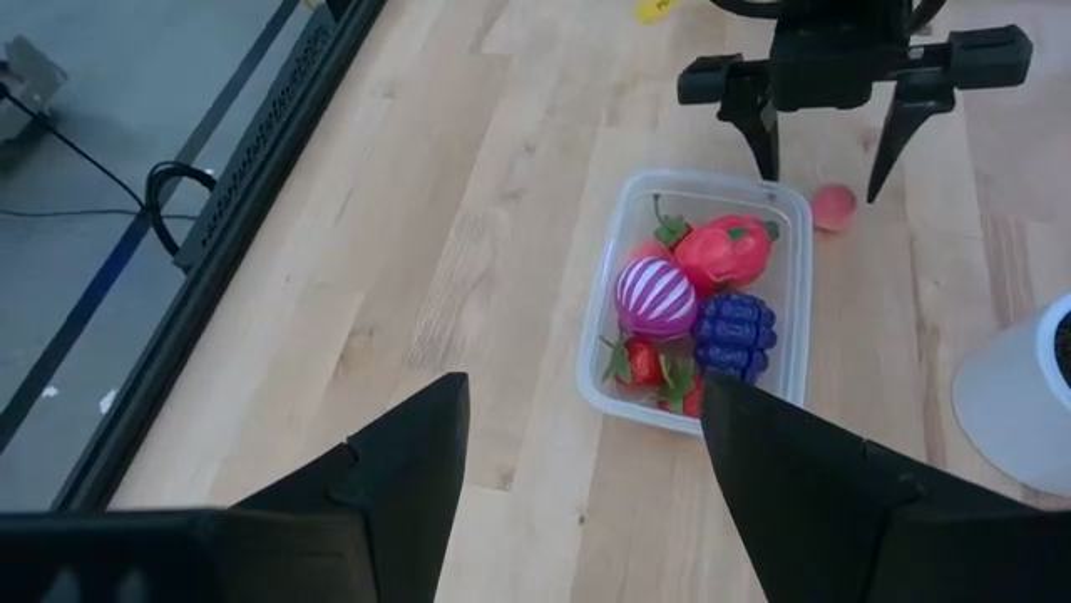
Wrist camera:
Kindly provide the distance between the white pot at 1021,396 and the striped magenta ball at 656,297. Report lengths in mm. 190 mm.
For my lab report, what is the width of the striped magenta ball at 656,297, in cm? 5.0 cm.
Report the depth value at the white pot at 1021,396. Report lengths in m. 0.273 m.
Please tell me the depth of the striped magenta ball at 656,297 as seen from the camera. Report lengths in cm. 32.2 cm.
